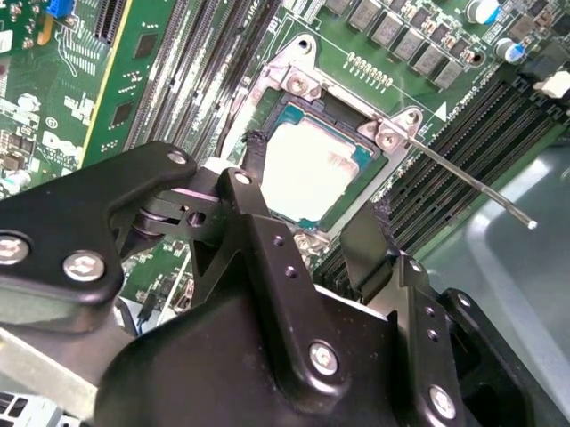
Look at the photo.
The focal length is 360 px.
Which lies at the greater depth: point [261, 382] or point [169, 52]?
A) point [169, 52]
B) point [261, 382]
A)
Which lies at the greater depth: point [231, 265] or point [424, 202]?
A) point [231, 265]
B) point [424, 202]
B)
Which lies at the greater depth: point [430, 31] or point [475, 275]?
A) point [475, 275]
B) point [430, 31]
A)
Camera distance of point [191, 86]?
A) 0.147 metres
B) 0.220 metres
A)
